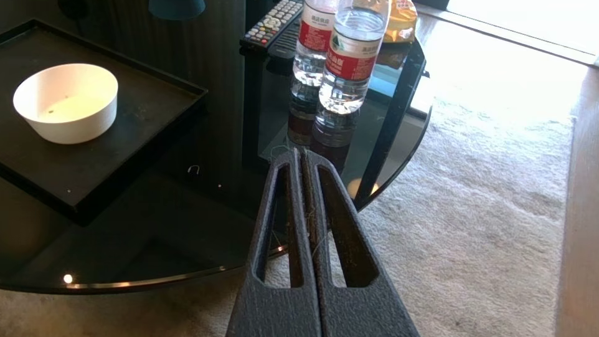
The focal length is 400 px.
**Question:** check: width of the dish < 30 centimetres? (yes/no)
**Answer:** Yes.

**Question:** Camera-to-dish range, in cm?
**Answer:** 52.6 centimetres.

